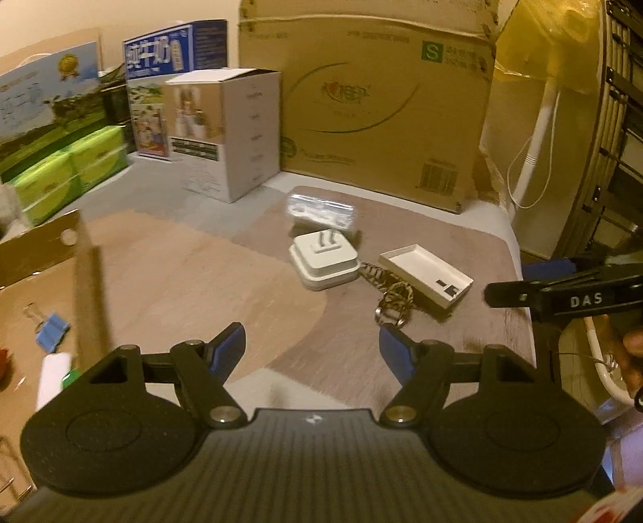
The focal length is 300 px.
Input: Is pixel x=192, y=320 further back in the scene than pixel x=429, y=183?
Output: no
Input: Is pixel x=518, y=187 further back in the scene than pixel x=441, y=486?
Output: yes
Input: Is pixel x=179, y=159 further back in the scene than pixel x=278, y=332?
Output: yes
